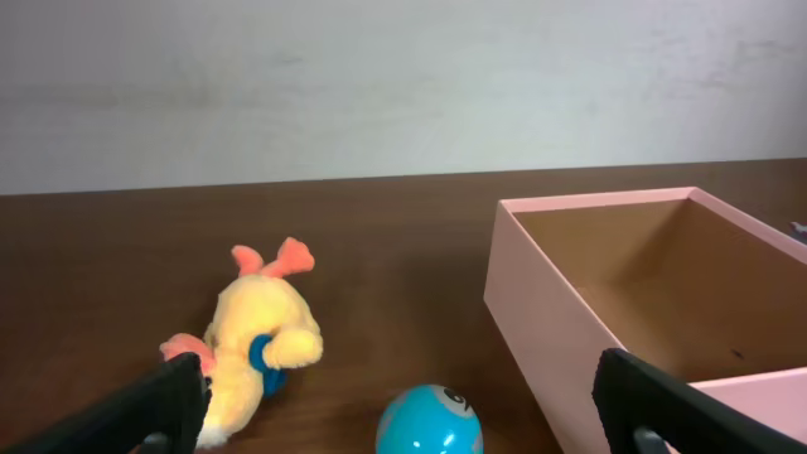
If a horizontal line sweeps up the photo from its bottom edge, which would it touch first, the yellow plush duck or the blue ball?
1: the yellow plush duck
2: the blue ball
2
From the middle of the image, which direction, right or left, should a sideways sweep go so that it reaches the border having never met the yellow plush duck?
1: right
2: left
1
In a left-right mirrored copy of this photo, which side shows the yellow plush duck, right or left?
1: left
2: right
2
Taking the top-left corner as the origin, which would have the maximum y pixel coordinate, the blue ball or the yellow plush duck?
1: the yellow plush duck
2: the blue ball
2
